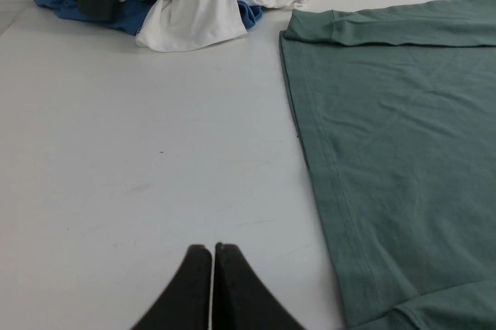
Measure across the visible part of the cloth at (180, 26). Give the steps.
Real size ≈ 13.0 cm
Endpoints: (143, 26), (244, 26)
Size in pixels = 244 - 143 = 101 px
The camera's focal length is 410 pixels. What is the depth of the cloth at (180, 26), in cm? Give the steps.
Distance from the camera = focal length × real size / size in pixels = 410 × 13.0 / 101 = 52.8 cm
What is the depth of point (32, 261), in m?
0.292
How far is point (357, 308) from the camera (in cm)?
24.5
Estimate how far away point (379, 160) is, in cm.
34.2
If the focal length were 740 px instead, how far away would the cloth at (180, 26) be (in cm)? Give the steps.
Distance from the camera = focal length × real size / size in pixels = 740 × 13.0 / 101 = 95.2 cm
